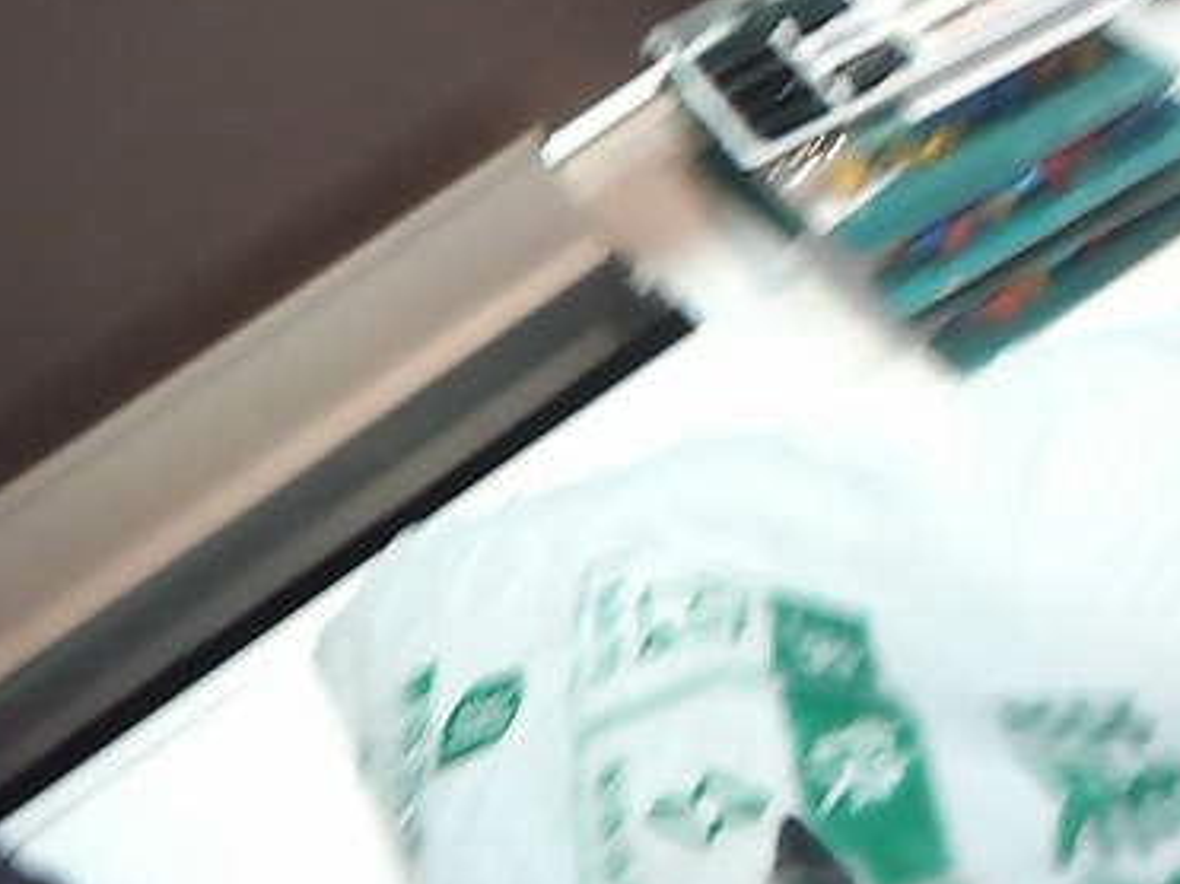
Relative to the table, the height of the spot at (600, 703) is 6.0 in.
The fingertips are 12.2 in off the table.
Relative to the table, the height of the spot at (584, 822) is 6.1 in.
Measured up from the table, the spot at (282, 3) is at 6.0 in.
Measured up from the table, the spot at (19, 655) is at 0.0 in.
